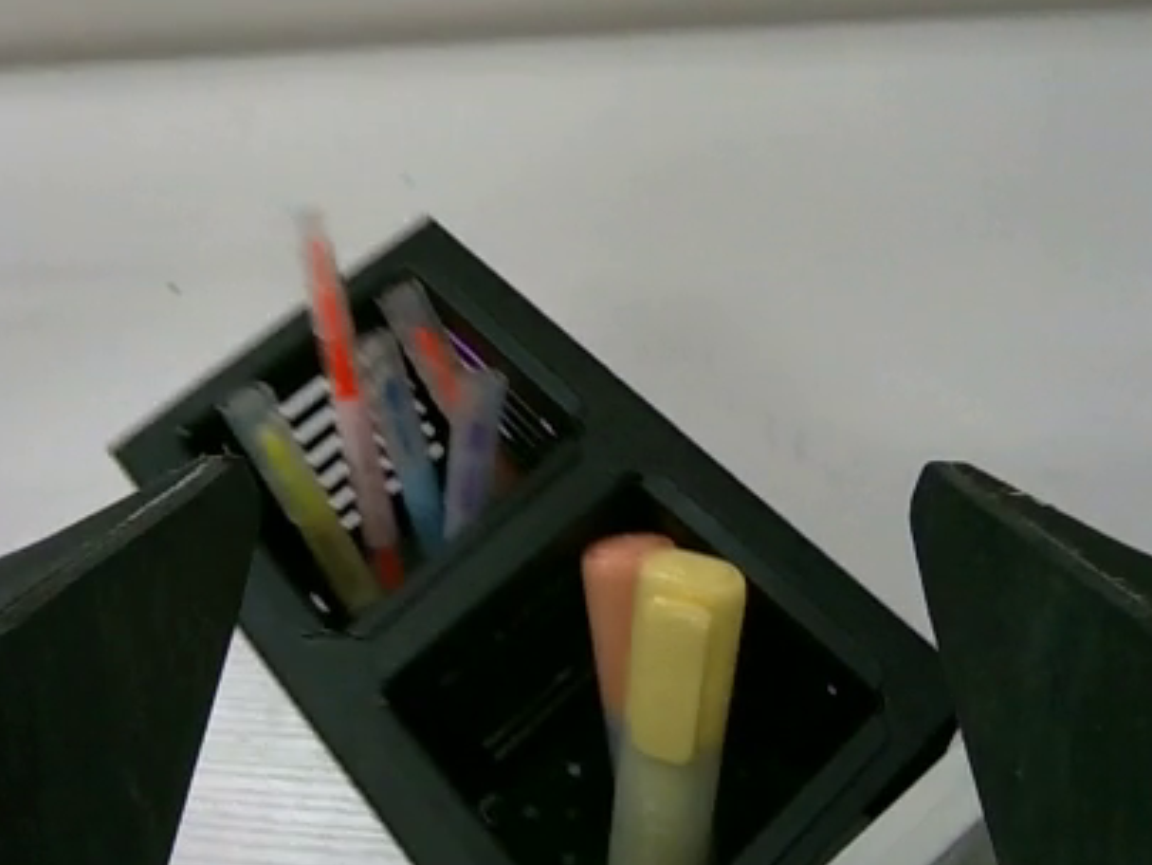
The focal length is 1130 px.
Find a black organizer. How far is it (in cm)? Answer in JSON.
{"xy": [450, 695], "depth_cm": 26.6}
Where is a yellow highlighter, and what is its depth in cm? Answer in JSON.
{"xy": [689, 596], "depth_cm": 23.5}
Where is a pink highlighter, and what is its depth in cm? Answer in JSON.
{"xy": [615, 561], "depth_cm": 25.6}
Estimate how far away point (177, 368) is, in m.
0.47
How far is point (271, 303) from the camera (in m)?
0.48
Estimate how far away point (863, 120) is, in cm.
49.3
